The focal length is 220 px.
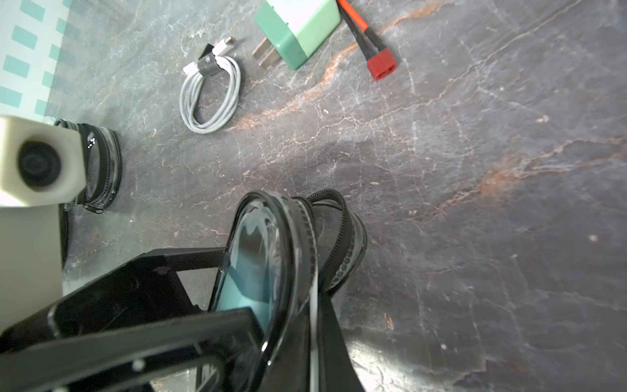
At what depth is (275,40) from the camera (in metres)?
0.141

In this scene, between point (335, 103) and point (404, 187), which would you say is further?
point (335, 103)

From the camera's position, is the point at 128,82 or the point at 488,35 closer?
the point at 488,35

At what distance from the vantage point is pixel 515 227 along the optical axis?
0.096 meters

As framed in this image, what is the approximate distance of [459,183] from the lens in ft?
0.354

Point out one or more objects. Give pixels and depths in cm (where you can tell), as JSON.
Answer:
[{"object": "red plug", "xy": [382, 64], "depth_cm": 12.6}, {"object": "black-rimmed pouch", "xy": [102, 170], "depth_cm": 24.0}, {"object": "loose green adapter", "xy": [298, 27], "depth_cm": 13.6}, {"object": "white cable coil", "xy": [210, 95]}]

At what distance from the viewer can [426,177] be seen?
11.5 centimetres

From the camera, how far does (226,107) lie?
0.178 m

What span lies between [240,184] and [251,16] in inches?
5.55

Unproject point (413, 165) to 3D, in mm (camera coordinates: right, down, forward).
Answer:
(57, -13, 118)

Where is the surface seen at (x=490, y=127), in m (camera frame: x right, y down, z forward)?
(0.088, -0.028, 0.106)

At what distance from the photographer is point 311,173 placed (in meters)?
0.145

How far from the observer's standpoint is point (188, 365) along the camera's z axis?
6.4 centimetres

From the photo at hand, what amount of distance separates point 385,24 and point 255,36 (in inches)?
4.32

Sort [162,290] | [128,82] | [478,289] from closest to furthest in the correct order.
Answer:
[478,289] → [162,290] → [128,82]

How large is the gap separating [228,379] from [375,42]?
0.537 feet

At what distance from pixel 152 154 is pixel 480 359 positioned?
0.295 m

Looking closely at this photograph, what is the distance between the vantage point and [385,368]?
111 millimetres
